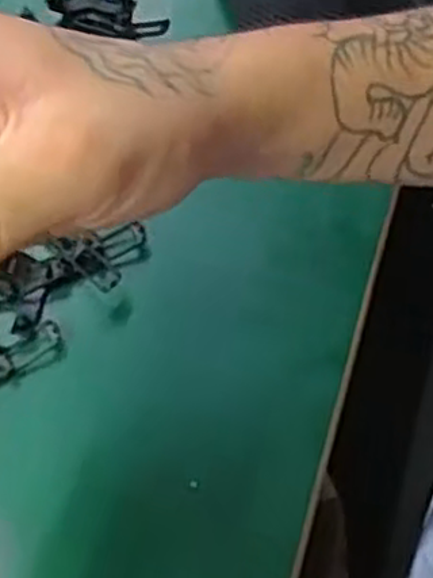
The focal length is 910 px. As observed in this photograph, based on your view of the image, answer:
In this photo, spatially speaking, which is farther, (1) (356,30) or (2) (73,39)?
(1) (356,30)

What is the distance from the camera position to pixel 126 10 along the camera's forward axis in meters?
0.49

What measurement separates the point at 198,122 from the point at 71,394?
0.22 metres

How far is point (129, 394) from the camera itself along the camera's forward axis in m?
0.45

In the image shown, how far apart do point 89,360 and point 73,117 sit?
0.741ft

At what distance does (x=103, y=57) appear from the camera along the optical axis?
0.26m

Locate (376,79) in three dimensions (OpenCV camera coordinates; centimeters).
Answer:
(5.5, -7.1, 30.3)

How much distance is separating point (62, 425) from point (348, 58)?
0.23 meters

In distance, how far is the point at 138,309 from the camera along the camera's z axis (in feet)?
1.50

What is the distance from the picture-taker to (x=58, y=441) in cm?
43.7

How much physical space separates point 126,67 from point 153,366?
0.22 meters

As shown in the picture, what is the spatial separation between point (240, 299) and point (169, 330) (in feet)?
0.13

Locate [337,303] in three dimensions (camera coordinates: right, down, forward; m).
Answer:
(0.061, 0.007, 0.464)

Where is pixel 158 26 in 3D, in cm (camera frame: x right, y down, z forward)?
(-3.2, -14.7, 49.5)

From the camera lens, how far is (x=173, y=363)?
0.46 meters

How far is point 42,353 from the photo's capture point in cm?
44.4

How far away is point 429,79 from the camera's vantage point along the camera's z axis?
31.1 cm

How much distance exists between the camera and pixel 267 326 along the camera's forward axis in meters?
0.46

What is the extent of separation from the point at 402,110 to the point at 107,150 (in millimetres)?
124
